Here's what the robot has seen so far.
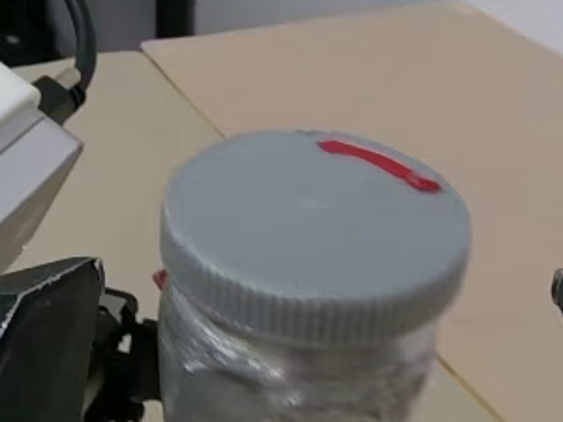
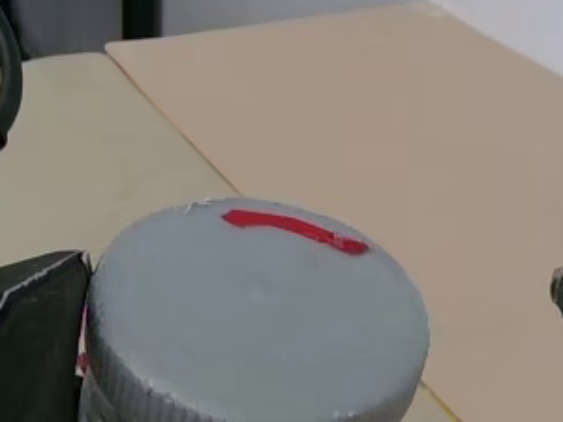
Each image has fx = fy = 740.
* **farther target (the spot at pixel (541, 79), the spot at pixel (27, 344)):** the spot at pixel (541, 79)
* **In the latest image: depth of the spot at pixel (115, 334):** 3 inches
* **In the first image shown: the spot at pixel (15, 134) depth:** 5 inches
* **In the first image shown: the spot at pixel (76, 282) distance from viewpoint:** 4 inches
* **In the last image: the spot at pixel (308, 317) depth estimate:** 3 inches
